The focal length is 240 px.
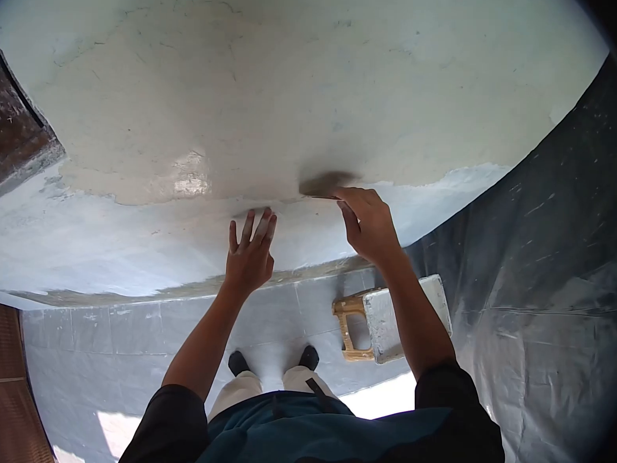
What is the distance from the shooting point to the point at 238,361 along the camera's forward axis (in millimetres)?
1108

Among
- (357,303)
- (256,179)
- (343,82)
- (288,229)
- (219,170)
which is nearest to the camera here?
(343,82)

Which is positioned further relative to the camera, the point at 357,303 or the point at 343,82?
the point at 357,303

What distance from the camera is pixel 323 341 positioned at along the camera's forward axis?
122.7 centimetres

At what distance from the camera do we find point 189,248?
51.7 cm

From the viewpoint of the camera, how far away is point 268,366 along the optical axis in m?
1.102

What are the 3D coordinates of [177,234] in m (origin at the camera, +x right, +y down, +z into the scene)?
(-0.264, 0.006, 0.439)

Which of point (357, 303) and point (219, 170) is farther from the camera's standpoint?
point (357, 303)

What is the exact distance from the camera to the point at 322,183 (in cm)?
38.7

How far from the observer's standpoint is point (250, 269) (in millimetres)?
433

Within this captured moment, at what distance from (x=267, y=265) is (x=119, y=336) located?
132.2 cm

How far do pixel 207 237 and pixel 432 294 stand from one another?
35.41 inches

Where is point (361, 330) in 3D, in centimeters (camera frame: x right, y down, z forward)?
(28.9, 52.2, 118.6)

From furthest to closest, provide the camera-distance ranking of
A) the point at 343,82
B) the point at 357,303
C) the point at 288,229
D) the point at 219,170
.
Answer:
the point at 357,303 > the point at 288,229 > the point at 219,170 > the point at 343,82

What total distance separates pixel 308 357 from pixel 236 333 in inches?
16.07

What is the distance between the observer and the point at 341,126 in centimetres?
27.3

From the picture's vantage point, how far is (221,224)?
1.438 feet

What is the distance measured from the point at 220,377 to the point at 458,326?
4.075 feet

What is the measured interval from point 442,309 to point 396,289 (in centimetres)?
72.4

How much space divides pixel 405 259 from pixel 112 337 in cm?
164.3

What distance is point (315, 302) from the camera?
1329 millimetres

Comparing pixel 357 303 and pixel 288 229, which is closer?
pixel 288 229

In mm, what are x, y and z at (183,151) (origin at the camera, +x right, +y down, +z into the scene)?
(-143, -94, 243)
